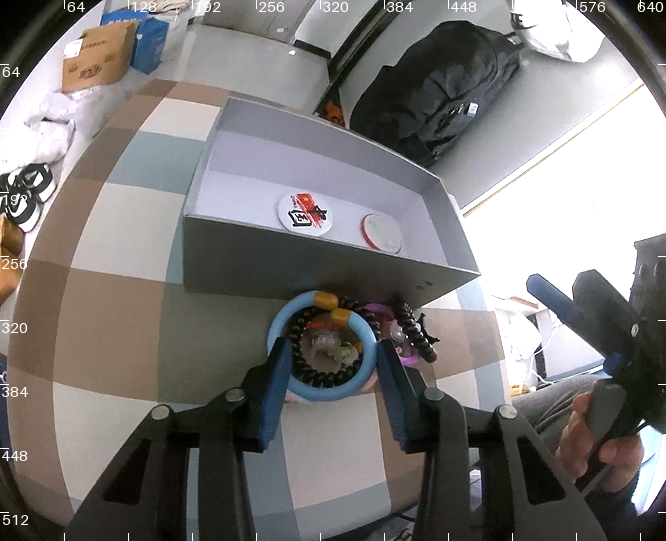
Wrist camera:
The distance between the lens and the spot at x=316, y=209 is 18 cm.
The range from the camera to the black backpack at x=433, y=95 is 36 cm.
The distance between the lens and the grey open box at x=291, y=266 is 11 cm.
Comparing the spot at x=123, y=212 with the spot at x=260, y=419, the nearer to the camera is the spot at x=260, y=419.
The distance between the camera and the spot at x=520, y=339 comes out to 109 cm.
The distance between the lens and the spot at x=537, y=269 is 74 cm.
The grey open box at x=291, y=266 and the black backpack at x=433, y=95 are 47 cm apart.
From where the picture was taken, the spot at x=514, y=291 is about 96 cm away.
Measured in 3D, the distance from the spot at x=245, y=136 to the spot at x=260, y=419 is 16 cm.
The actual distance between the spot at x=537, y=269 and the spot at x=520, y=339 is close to 56 cm.
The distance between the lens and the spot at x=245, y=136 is 14 cm.
